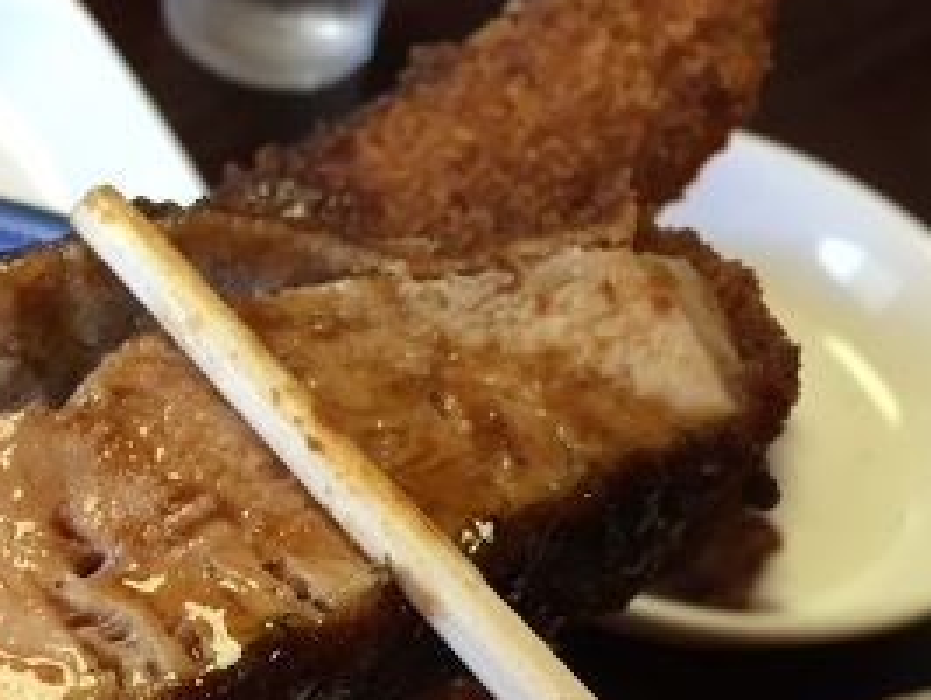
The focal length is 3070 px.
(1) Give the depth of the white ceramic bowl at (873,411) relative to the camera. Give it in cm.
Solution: 54.8 centimetres
